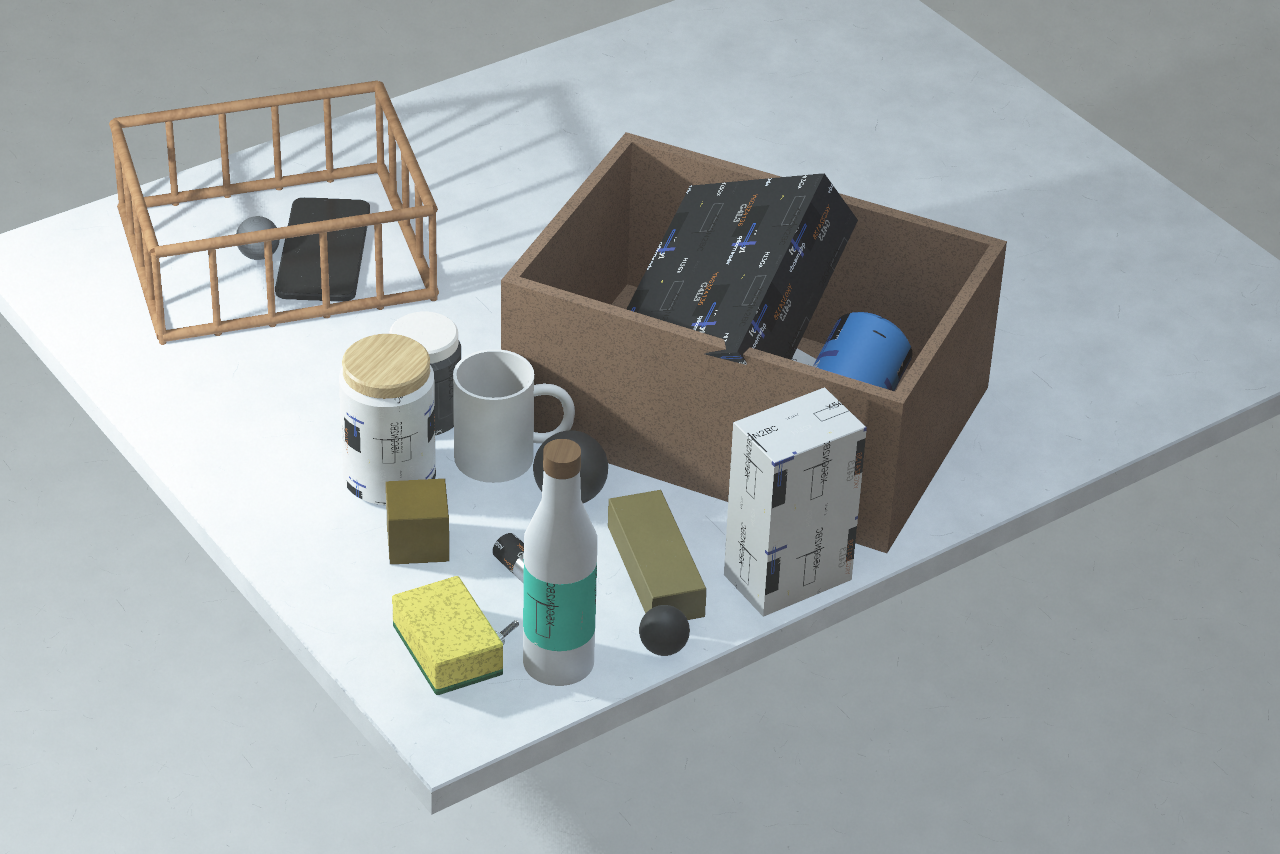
**What depth does the camera see the box seen at column 748, row 261 at? Report lengths in m.**
2.73m

**Estimate the camera's range to the bottle seen at column 560, row 575. Report lengths in m.**
2.50m

**the camera and the block seen at column 656, row 553 more than 1m apart?**
yes

**What's the depth to the phone seen at column 306, row 251? Report lengths in m.**
3.02m

